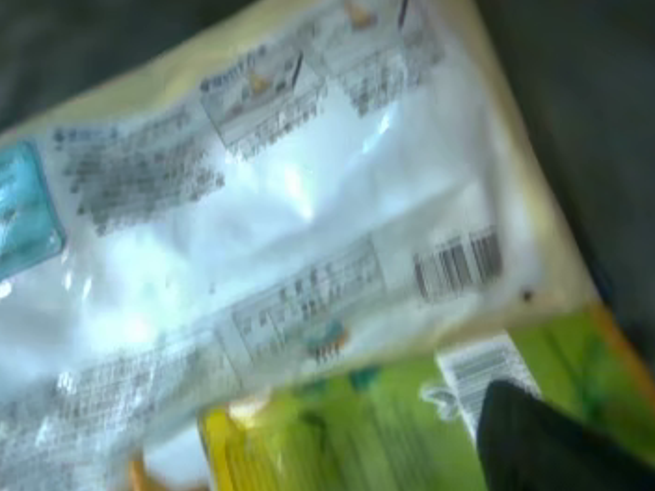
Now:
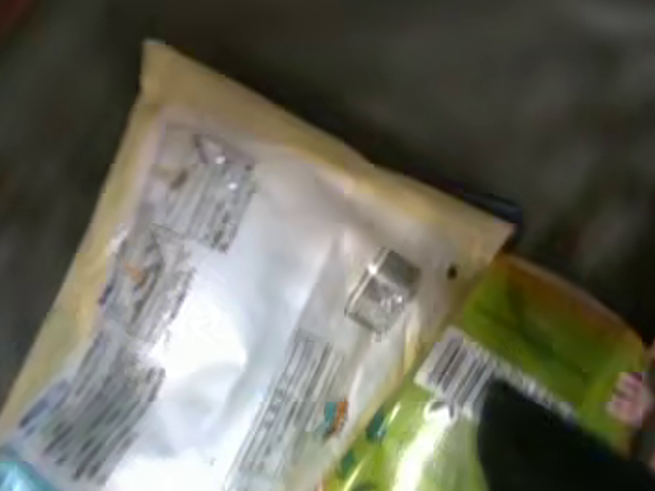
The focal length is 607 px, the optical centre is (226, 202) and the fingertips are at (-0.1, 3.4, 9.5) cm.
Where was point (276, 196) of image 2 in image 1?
[440, 100]
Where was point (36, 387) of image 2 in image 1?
[87, 117]
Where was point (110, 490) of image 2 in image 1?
[105, 244]
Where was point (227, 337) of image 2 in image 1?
[305, 193]
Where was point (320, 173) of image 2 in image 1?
[488, 114]
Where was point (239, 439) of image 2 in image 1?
[250, 289]
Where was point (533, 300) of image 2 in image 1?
[606, 359]
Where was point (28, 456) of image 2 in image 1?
[46, 166]
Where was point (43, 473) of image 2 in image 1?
[52, 188]
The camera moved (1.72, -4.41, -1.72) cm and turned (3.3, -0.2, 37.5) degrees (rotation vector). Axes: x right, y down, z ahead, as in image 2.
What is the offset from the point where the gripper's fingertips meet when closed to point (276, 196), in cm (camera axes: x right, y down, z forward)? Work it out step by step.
Same point in image 1: (440, 100)
Lens distortion: small
Without the rotation = (440, 100) rotated by (-3.3, 0.2, -37.5) degrees = (345, 25)
Parallax in y = 25 - 196 = -171 px
Pixels from centre = 25 - 202 = -177 px
Depth = (focal length * move down - pixels from centre * move ahead) / parallax = (607 * (-4.41) - (-177) * (-1.72)) / (-171) = (-2676.87 - 304.44) / (-171) = -2981.31 / (-171) = 17.4 cm
Right of the camera = (x - centre x) * depth / focal length = (276 - 226) * 17.4 / 607 = 1.4 cm
Down from the camera = (y - centre y) * depth / focal length = (196 - 202) * 17.4 / 607 = -0.2 cm
From the fingertips = (right, down, depth) - fingertips = (1.4, -0.2, 17.4) - (-0.1, 3.4, 9.5) = (1.5, -3.6, 7.9) cm
Would closing now pinch that exact spot? no
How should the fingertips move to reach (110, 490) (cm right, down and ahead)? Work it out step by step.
Same point in image 1: (105, 244)
Lens distortion: small
Without the rotation = (105, 244) rotated by (-3.3, 0.2, -37.5) degrees = (168, 342)
Parallax in y = 342 - 490 = -148 px
Pixels from centre = 342 - 202 = 140 px
Depth = (focal length * move down - pixels from centre * move ahead) / parallax = (607 * (-4.41) - 140 * (-1.72)) / (-148) = (-2676.87 - (-240.8)) / (-148) = -2436.07 / (-148) = 16.5 cm
Right of the camera = (x - centre x) * depth / focal length = (110 - 226) * 16.5 / 607 = -3.2 cm
Down from the camera = (y - centre y) * depth / focal length = (490 - 202) * 16.5 / 607 = 7.8 cm
From the fingertips = (right, down, depth) - fingertips = (-3.2, 7.8, 16.5) - (-0.1, 3.4, 9.5) = (-3.1, 4.4, 7.0) cm
Would closing now pinch that exact spot? no
